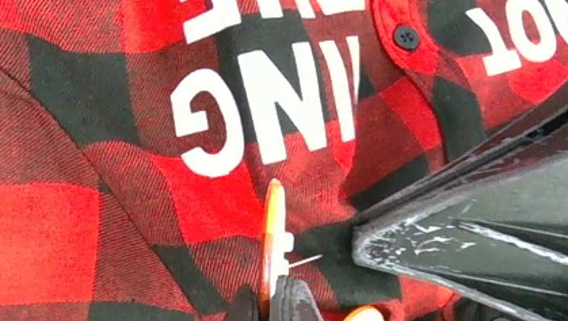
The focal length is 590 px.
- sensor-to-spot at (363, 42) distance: 26.9 cm
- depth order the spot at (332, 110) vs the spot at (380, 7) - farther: the spot at (380, 7)
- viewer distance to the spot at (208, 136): 19.9 cm
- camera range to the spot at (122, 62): 20.3 cm
